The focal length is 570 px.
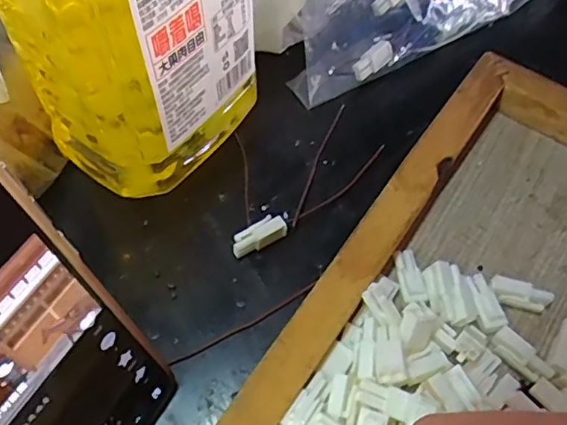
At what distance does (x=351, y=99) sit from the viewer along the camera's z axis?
1.030 feet

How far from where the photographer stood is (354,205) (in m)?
0.27

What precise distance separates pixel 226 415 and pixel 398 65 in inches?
8.35

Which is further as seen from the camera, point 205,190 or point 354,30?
point 354,30

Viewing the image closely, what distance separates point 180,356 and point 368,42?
20.7 cm

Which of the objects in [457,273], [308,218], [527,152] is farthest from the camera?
[527,152]

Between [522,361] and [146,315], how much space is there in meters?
0.16

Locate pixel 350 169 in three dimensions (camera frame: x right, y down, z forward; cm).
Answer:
(3.4, -2.2, 28.7)

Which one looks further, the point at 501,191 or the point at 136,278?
the point at 501,191

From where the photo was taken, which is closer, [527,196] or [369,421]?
[369,421]

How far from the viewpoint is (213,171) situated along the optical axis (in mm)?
284

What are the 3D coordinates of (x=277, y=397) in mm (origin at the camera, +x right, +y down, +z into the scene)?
(-2, 68, 208)

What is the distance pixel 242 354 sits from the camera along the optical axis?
0.24 meters

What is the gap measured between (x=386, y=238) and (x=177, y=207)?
9.9 centimetres

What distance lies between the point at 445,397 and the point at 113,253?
15.4cm

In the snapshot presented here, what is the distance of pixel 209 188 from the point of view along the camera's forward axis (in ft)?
0.91

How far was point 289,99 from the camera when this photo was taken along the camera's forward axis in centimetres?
31.1

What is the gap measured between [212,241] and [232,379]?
0.06 meters

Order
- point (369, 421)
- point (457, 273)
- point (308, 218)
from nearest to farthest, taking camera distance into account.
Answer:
point (369, 421)
point (457, 273)
point (308, 218)

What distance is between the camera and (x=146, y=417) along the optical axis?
0.21 m

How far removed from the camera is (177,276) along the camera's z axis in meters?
0.25

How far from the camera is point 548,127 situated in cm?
30.0

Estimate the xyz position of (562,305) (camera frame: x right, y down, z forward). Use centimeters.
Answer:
(12.3, 4.1, 25.1)
